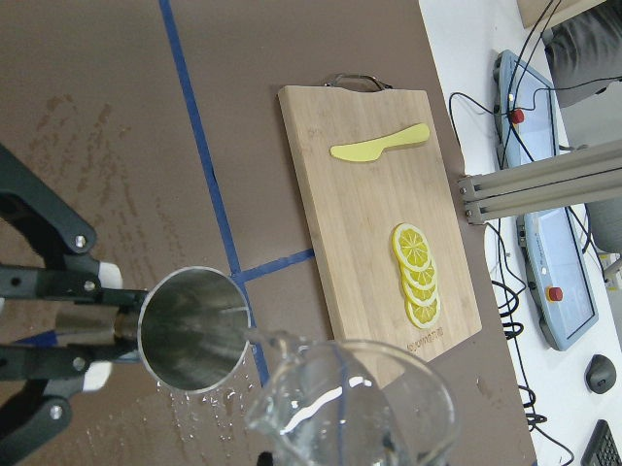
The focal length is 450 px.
Need depth of the spot at <263, 308> from the camera. A rough figure will do. Tell me briefly.
Maybe 42 cm.
Please give distance of the spot at <239, 286> from the tumbler @ <354, 409>. A rough figure will do. Tell me briefly.
About 21 cm, straight-line.
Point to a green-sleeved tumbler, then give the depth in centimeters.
I don't see the green-sleeved tumbler anywhere in the frame.
Could you estimate how far the spot at <259, 241> is from the camera? A rough figure will do. Tell me briefly.
The camera is 43 cm from the spot at <259, 241>.
